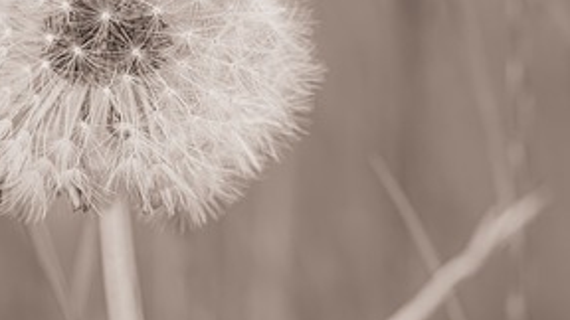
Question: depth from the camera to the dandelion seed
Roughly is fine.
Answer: ~28 centimeters

